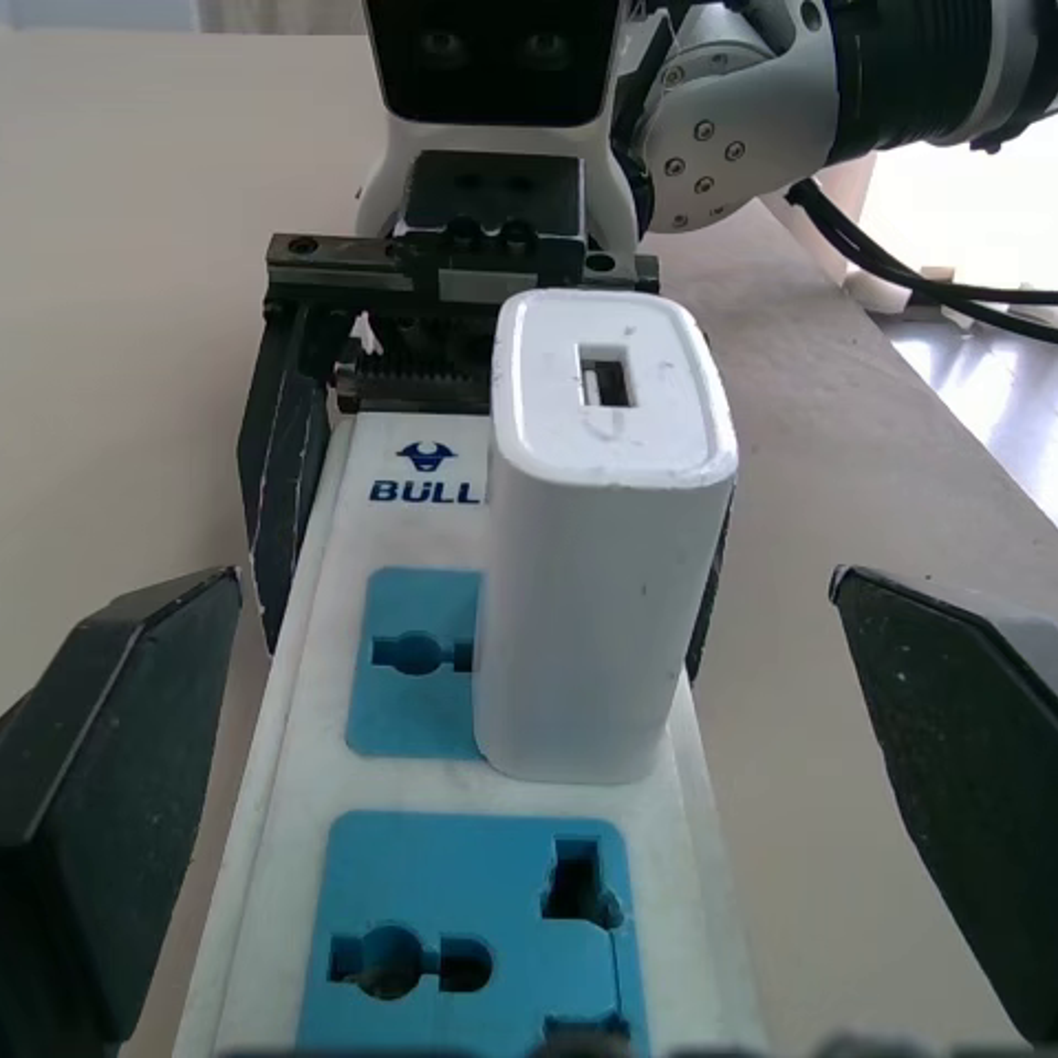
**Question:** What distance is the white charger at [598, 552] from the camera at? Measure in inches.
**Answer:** around 3 in

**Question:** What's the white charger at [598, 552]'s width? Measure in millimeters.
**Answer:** around 23 mm

